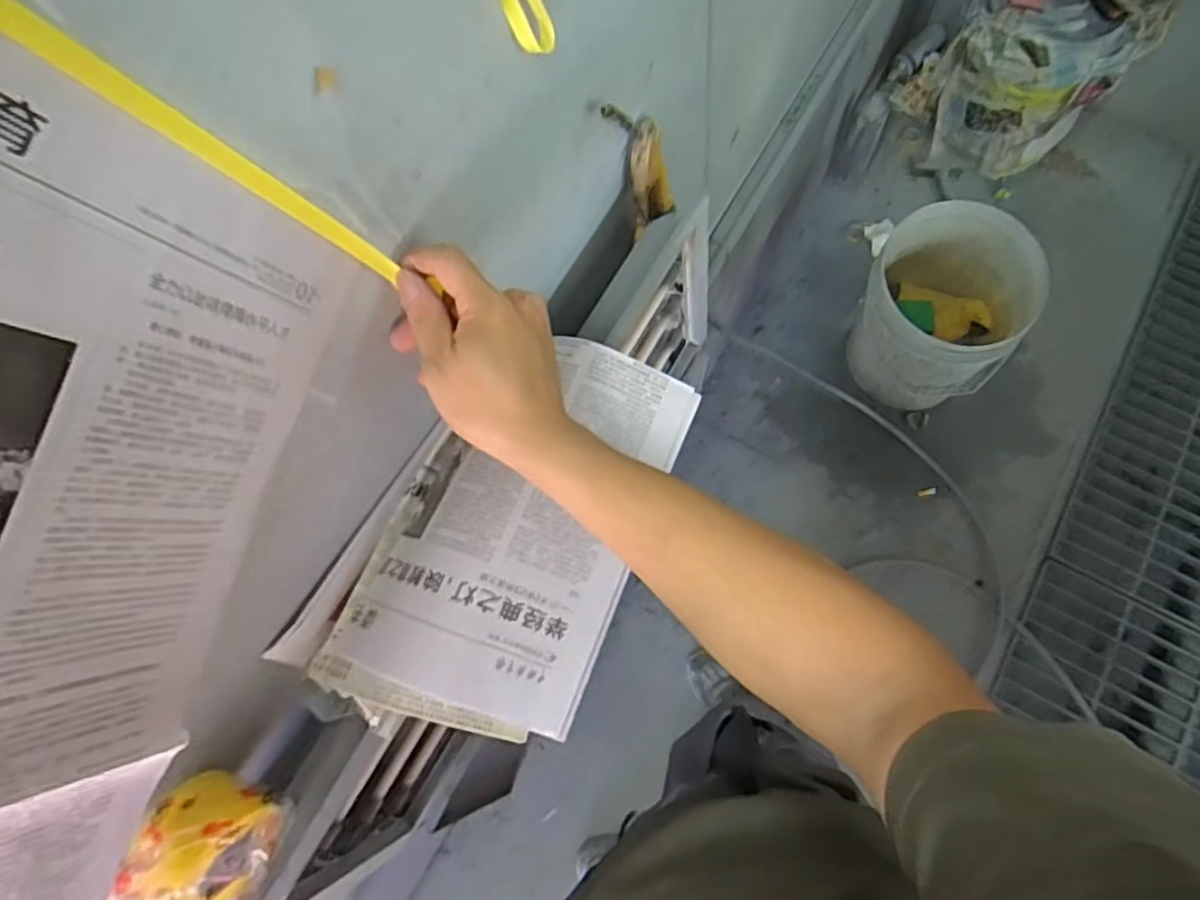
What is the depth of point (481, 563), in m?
0.494
